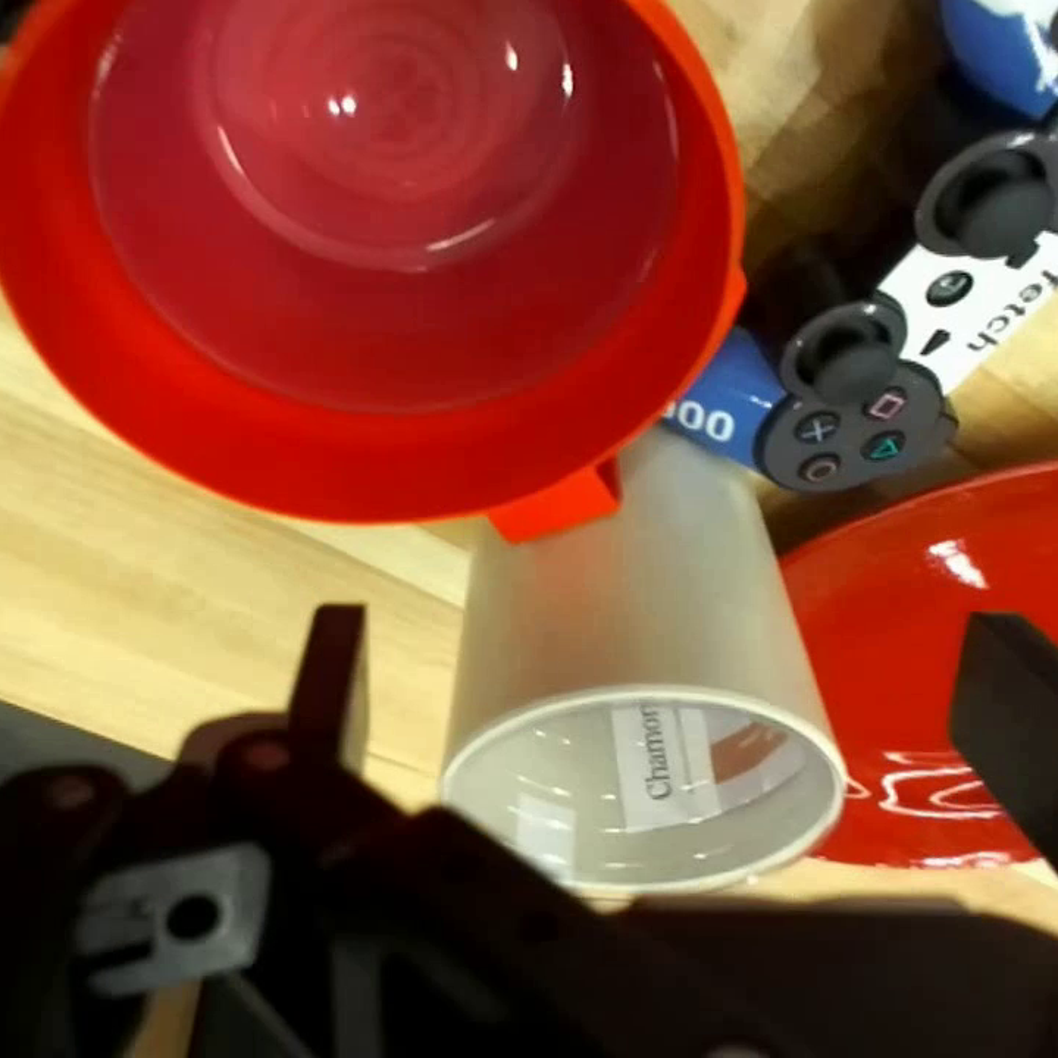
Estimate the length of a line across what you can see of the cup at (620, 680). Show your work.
Physical span ≈ 8.8 cm
Edges: (448, 737), (795, 624)
Span in the image = √((795 - 448)² + (737 - 624)²) = 365 px
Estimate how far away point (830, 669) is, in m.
0.408
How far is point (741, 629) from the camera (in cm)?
24.9
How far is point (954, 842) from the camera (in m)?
0.463
